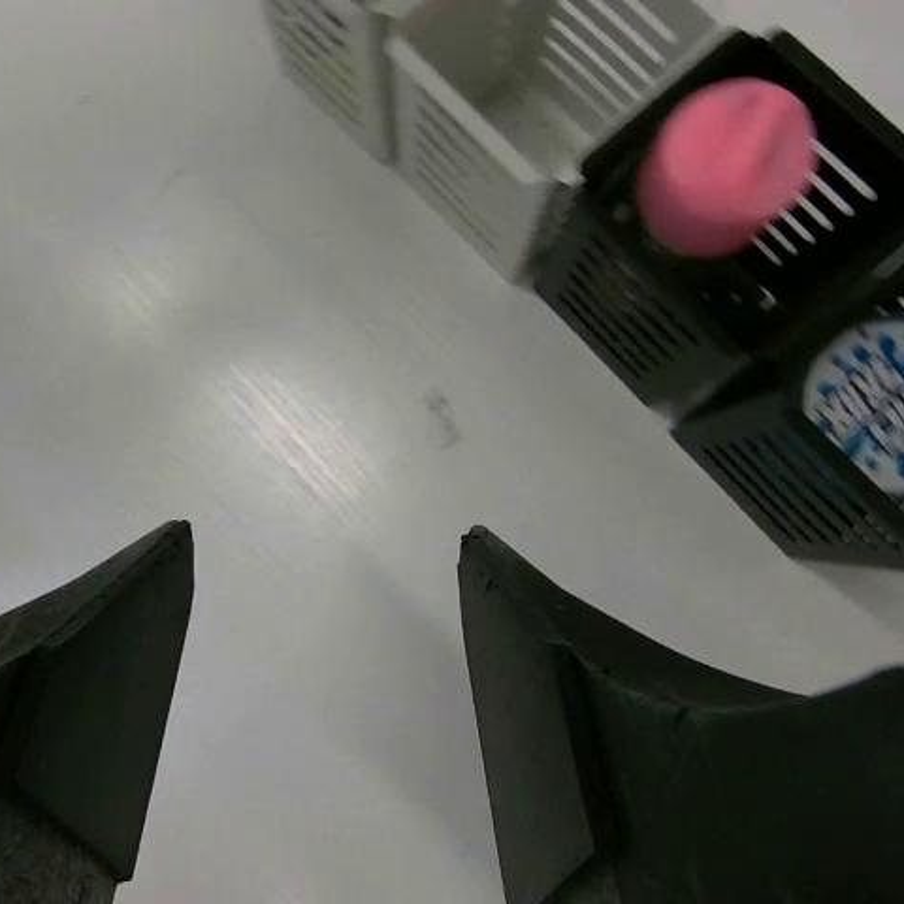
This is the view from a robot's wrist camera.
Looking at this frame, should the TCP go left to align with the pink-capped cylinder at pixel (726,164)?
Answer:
no
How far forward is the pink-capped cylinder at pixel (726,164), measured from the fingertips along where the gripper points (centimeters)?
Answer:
10.9
